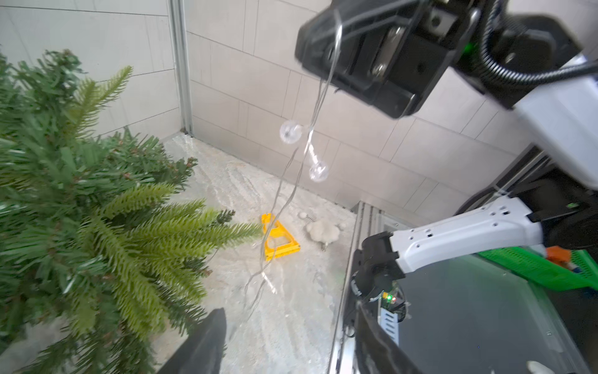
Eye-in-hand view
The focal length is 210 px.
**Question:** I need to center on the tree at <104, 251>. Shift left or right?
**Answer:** Left

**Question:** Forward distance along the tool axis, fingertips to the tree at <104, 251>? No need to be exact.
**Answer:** 6 cm

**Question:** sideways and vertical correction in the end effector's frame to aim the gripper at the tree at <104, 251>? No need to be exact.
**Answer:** Left: 15 cm, then down: 2 cm

